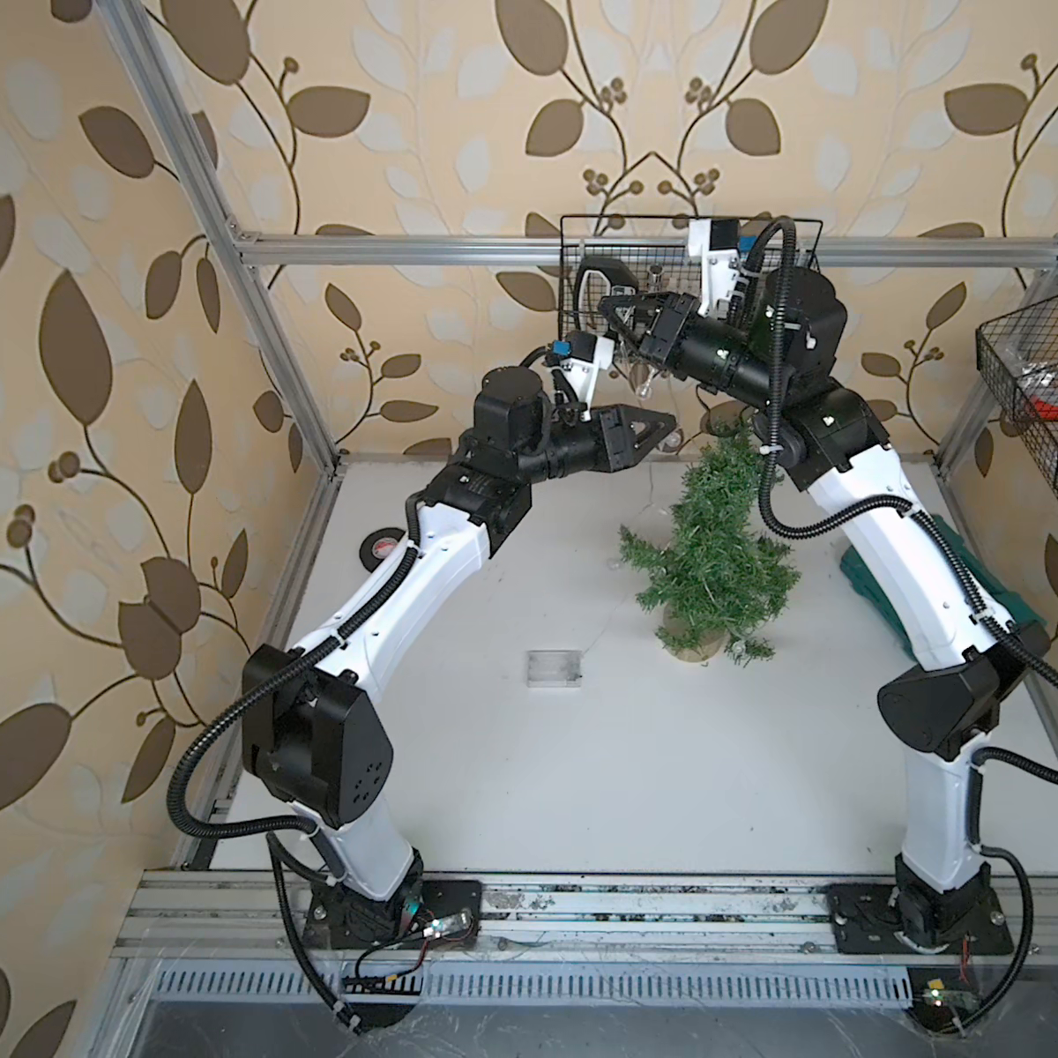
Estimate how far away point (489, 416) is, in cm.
58.3
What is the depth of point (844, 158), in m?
0.864
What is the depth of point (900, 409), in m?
1.185
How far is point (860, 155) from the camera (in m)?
0.861
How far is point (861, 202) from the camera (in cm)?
90.3
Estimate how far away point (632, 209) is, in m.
0.915
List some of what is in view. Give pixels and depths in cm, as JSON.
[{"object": "aluminium frame post", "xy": [226, 242], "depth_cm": 92.1}]
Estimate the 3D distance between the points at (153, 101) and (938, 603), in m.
1.023
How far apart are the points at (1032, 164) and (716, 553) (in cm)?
69.2
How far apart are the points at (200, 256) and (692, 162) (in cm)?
68.6
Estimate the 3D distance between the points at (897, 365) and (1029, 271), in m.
0.220
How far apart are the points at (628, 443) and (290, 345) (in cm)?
72.6
